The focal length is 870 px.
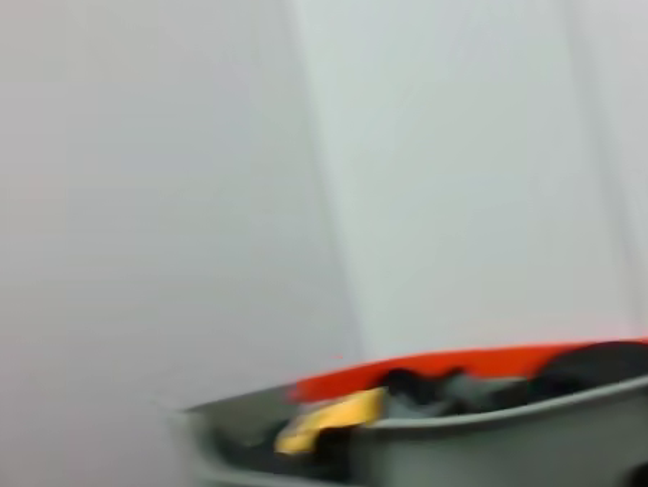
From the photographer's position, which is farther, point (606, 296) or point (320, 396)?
point (320, 396)

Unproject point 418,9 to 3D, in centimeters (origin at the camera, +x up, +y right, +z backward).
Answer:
(20.3, 8.2, -75.6)

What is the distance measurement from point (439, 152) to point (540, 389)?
1.073 ft

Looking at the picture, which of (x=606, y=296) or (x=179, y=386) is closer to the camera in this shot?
(x=606, y=296)

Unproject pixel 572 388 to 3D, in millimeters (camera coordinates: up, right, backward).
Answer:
(-76, 131, -457)

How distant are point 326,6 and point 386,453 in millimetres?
589

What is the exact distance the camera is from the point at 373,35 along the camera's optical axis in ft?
2.695

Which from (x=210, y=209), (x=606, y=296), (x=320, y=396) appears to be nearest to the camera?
(x=606, y=296)

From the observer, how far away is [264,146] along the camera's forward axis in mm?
892

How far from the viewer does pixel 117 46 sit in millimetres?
821

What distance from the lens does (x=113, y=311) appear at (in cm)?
79.4

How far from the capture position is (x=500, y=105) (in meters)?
0.677

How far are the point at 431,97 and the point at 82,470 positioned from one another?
443 mm

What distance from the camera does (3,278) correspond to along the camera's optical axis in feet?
2.468

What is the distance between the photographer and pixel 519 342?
27.32 inches

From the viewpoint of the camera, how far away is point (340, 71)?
0.879m

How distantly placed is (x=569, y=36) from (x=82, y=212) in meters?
0.443

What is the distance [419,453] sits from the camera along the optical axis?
385 mm

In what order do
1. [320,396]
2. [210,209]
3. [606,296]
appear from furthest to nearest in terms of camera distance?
[210,209] > [320,396] > [606,296]

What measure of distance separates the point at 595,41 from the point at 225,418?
372 mm

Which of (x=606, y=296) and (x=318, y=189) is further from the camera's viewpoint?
(x=318, y=189)

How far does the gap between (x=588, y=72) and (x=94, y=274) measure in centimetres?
45.6

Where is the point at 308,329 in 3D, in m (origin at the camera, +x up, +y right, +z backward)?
(-0.088, -0.015, -0.891)
